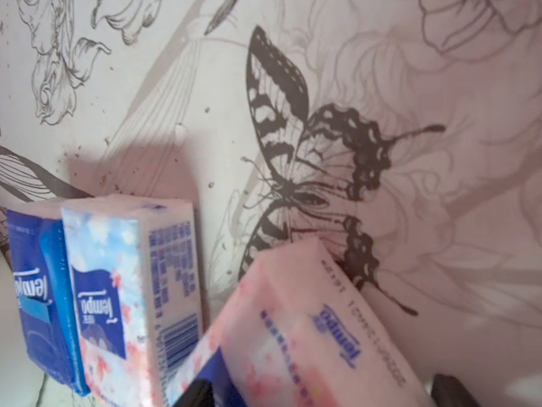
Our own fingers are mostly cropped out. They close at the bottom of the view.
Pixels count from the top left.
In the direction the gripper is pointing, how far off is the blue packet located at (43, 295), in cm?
6.2 cm
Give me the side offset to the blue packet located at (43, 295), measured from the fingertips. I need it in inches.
4.8 in left
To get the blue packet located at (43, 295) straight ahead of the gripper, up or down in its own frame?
down
